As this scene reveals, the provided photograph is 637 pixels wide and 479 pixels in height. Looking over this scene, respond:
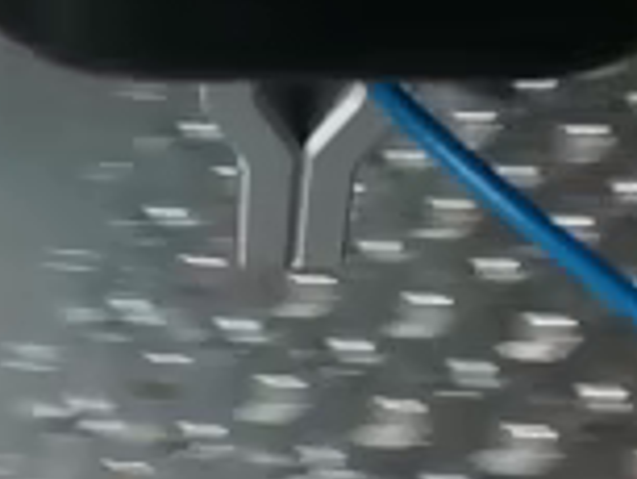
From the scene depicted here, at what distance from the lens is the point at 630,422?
0.205 metres

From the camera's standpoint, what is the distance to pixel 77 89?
0.824 ft

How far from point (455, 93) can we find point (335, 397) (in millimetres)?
67

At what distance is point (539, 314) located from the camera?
217mm

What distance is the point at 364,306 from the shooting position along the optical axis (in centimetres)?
22.0

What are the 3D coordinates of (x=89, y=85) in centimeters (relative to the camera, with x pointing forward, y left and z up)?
(25.2, 4.6, 3.1)

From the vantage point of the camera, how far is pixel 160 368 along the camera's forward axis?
0.216 metres

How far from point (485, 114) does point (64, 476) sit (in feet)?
0.333

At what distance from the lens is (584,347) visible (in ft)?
0.698

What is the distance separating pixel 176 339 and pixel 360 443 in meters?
0.037

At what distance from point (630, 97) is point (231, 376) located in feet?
0.299

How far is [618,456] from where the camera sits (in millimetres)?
203

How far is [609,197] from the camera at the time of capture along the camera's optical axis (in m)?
0.228

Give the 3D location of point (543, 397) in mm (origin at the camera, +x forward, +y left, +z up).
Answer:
(209, -36, -25)

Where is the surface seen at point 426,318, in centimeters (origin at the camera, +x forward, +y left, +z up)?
(21.8, -1.8, -1.3)

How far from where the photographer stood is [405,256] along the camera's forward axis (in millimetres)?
225
